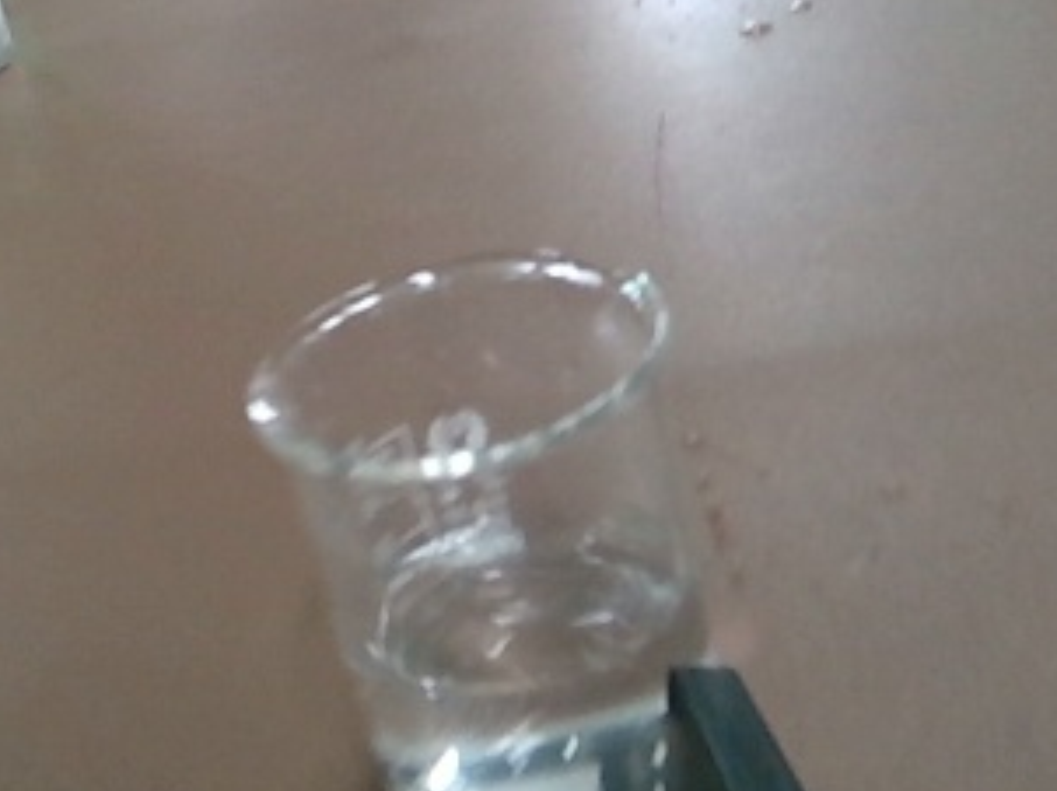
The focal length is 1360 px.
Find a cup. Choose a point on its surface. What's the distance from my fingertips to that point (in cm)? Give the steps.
Where the fingertips would meet: pixel (280, 691), depth ≈ 16.4 cm
Cup: pixel (456, 411), depth ≈ 25.3 cm
Forward = object depth − fingertip depth = 25.3 − 16.4 = 8.9 cm
Right of the fingertips ≈ 2.7 cm
Down from the fingertips ≈ -2.0 cm
Total distance = √(forward² + right² + down²) = √(8.9² + 2.7² + (-2.0)²) = 9.5 cm
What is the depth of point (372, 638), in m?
0.200
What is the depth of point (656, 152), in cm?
35.6
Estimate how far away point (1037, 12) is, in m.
0.383
